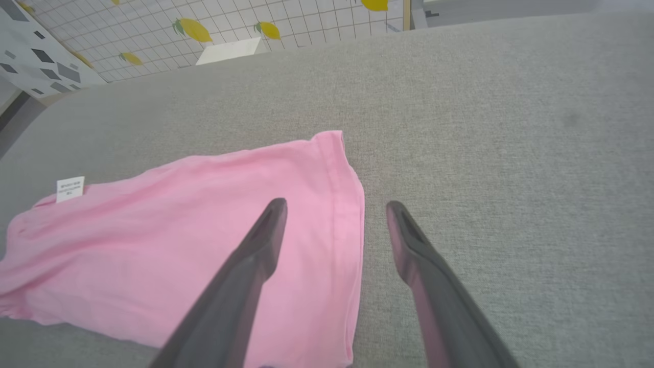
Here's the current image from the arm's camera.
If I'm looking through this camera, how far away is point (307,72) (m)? Depth: 0.305 metres.
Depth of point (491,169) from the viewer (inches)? The camera is 7.4 inches from point (491,169).
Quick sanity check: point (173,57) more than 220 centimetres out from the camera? No
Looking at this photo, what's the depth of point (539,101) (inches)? Close to 8.3 inches.
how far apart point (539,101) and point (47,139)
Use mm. I'd say 650 millimetres.
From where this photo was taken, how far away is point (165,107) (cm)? 33.5 centimetres from the camera.
